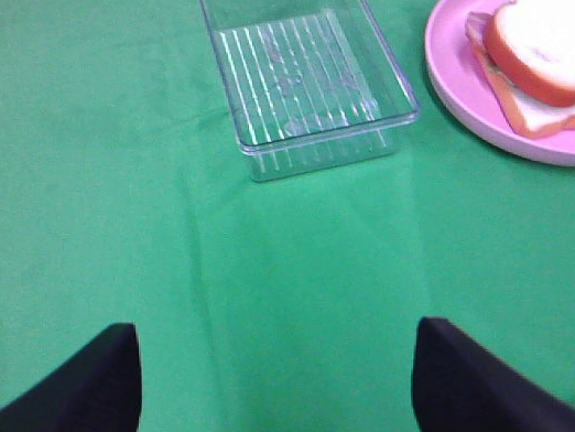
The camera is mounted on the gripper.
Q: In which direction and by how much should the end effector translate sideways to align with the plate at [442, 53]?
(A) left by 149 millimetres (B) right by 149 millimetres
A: B
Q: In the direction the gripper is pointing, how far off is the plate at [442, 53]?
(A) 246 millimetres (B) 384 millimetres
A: B
